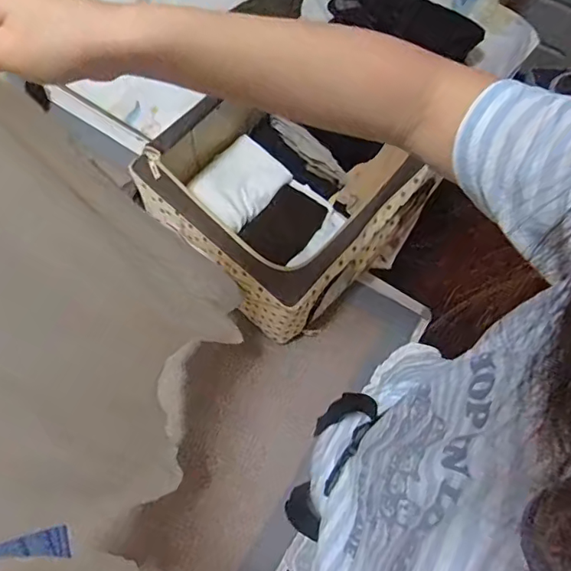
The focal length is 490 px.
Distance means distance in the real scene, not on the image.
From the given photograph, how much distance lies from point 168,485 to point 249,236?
1.780 feet

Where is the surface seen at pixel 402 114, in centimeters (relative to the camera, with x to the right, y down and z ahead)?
(8.1, -11.8, 34.1)

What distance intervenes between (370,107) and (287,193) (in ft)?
2.44

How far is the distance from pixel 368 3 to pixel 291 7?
0.32 m

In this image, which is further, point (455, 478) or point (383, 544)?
point (383, 544)

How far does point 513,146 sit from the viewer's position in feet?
0.98

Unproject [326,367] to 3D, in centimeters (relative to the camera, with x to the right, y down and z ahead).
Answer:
(8.8, 17.4, 105.4)

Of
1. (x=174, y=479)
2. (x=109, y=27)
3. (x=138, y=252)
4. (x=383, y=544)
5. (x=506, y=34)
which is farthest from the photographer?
(x=506, y=34)

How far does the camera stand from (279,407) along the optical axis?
1.04 m

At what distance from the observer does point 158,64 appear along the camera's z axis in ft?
0.97

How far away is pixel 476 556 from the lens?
0.27m

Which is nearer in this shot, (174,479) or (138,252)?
(138,252)

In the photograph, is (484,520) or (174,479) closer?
(484,520)

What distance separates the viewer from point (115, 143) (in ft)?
3.83

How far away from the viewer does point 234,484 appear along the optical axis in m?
0.98

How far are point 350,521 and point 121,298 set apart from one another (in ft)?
1.08

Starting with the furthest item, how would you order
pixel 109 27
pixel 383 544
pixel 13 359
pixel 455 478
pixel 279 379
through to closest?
pixel 279 379
pixel 13 359
pixel 383 544
pixel 455 478
pixel 109 27

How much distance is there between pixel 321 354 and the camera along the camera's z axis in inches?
41.38

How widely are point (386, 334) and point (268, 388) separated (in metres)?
0.28

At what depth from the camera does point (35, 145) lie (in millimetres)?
390

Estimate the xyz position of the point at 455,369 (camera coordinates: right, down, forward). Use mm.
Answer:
(133, 66, 385)

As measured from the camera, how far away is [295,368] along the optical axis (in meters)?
1.05

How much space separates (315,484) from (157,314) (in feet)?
0.93
